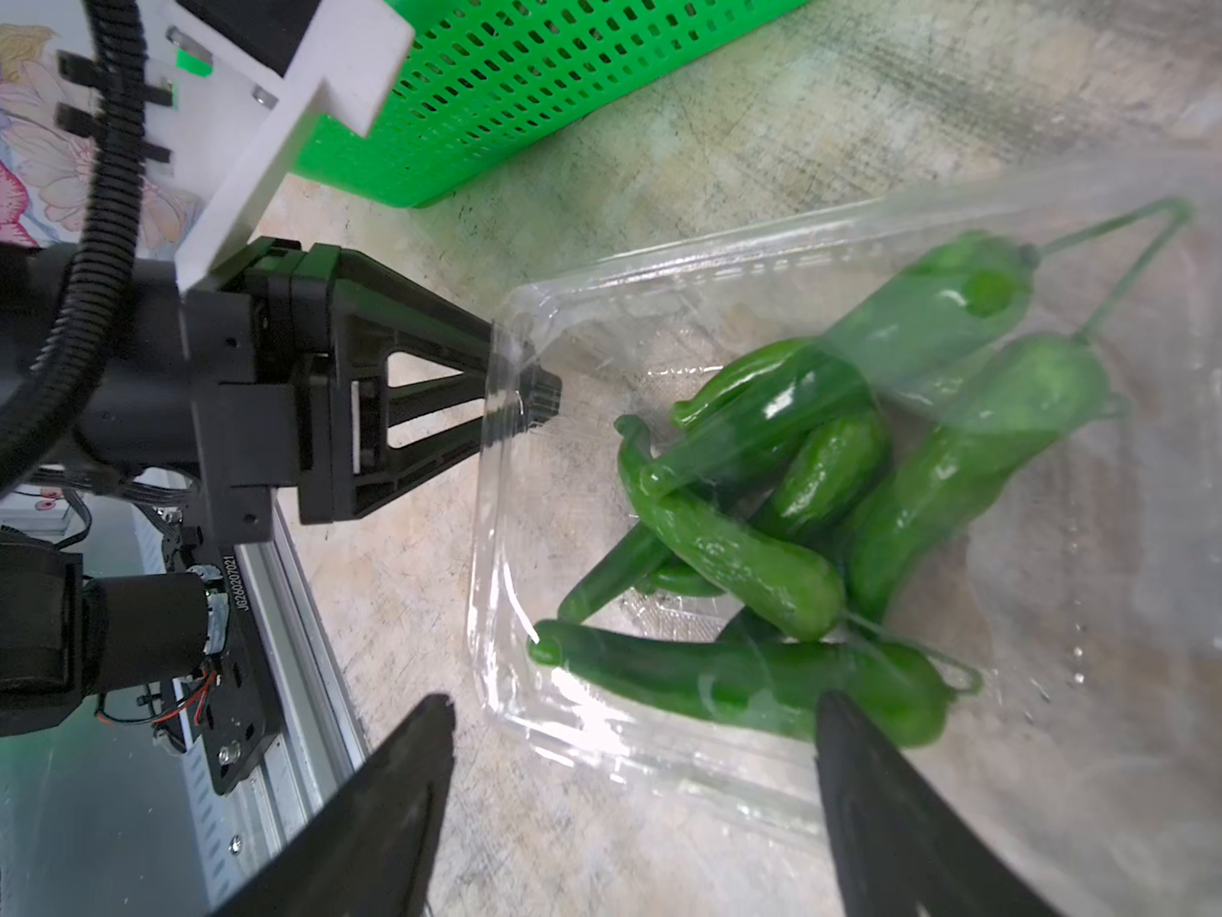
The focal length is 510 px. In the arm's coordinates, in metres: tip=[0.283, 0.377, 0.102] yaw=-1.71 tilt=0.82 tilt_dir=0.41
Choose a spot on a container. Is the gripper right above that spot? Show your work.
Container: pixel (1136, 762)
Going straight down, the gripper lands at: (715, 685)
Gap right in the image ~ 0.090 m
Gap up in the image ~ -0.015 m
Image right, in the arm's axes = (cos(yaw), sin(yaw)) = (cos(-1.71), sin(-1.71)) = (-0.139, -0.990)
Image up, in the arm's axes = (-sin(yaw), cos(yaw)) = (0.990, -0.139)
Move = gap right * image right + gap up * image up = 0.090 * (-0.139, -0.990) + (-0.015) * (0.990, -0.139) = (-0.027, -0.087) m
New position = tip + move = (0.283, 0.377) + (-0.027, -0.087) = (0.256, 0.290) m
Distance to move = sqrt((-0.027)**2 + (-0.087)**2) = 0.091 m
Lined up (within 0.02 m)? 0.091 >= 0.02, so no
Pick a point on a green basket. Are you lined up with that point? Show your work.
Green basket: pixel (515, 68)
Going straight down, the gripper lands at: (715, 685)
Gap right in the image ~ -0.078 m
Gap up in the image ~ 0.209 m
Image right, in the arm's axes = (cos(yaw), sin(yaw)) = (cos(-1.71), sin(-1.71)) = (-0.139, -0.990)
Image up, in the arm's axes = (-sin(yaw), cos(yaw)) = (0.990, -0.139)
Move = gap right * image right + gap up * image up = -0.078 * (-0.139, -0.990) + 0.209 * (0.990, -0.139) = (0.218, 0.048) m
New position = tip + move = (0.283, 0.377) + (0.218, 0.048) = (0.501, 0.425) m
Distance to move = sqrt(0.218**2 + 0.048**2) = 0.223 m
Lined up (within 0.02 m)? 0.223 >= 0.02, so no
